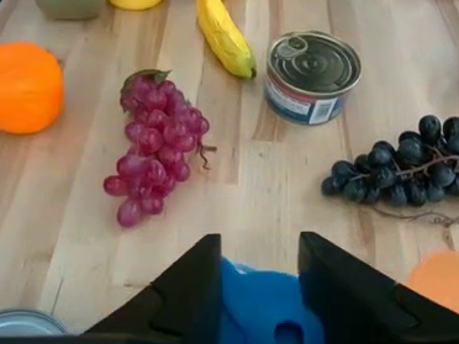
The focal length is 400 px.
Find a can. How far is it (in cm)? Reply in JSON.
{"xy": [312, 78], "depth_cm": 35.2}
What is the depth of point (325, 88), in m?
0.35
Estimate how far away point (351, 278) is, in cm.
7.9
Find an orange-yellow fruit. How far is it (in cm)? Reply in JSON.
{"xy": [14, 77], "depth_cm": 31.2}
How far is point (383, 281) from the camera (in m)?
0.08
